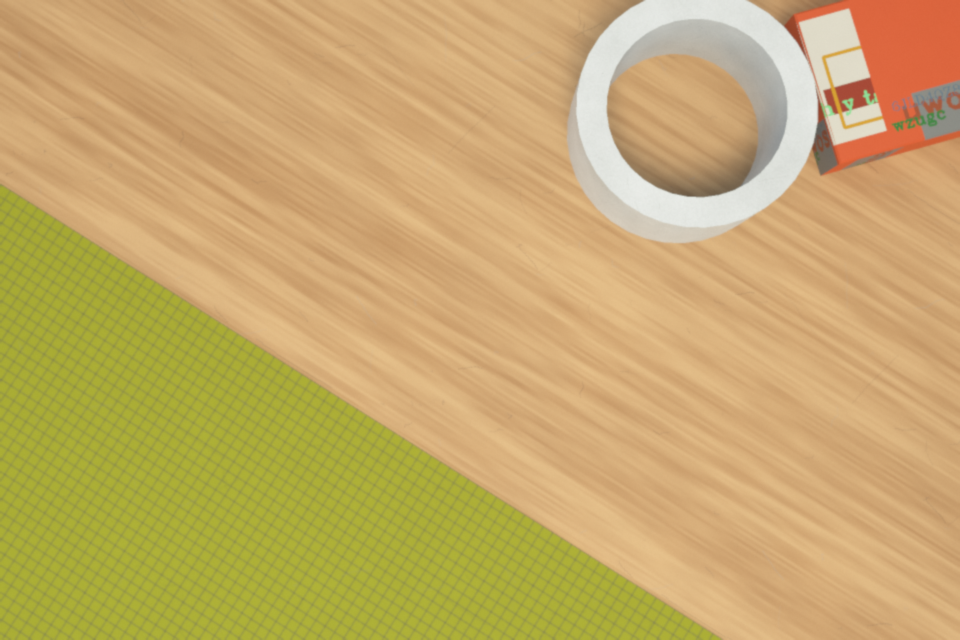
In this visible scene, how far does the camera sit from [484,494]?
118.4cm

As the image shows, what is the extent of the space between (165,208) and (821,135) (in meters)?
0.299

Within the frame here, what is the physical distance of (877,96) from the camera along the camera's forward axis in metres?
0.478

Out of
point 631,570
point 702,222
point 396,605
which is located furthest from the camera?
point 396,605

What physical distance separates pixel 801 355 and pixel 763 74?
127mm

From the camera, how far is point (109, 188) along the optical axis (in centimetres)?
50.3

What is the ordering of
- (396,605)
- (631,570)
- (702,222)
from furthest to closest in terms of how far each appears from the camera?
(396,605) > (631,570) > (702,222)

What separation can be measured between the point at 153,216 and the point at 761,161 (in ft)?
0.907

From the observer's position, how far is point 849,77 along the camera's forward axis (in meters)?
0.478

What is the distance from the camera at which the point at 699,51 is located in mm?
499

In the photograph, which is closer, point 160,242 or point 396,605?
point 160,242

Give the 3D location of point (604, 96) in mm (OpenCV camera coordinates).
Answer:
(52, -94, 457)

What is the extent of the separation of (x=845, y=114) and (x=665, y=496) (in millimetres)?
187

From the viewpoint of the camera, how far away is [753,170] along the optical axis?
1.620 ft

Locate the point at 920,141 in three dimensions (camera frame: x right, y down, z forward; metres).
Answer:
(0.193, -0.078, 0.477)

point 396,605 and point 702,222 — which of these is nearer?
point 702,222

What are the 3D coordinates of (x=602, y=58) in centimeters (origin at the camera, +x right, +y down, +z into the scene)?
(5.1, -11.0, 45.8)

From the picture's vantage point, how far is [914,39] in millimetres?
479

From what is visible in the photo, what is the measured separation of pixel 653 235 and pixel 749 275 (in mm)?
50

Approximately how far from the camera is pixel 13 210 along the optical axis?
3.945 feet

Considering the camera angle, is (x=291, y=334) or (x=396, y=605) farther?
(x=396, y=605)

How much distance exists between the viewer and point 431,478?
1.184 metres

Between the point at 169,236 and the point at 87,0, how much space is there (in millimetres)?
118
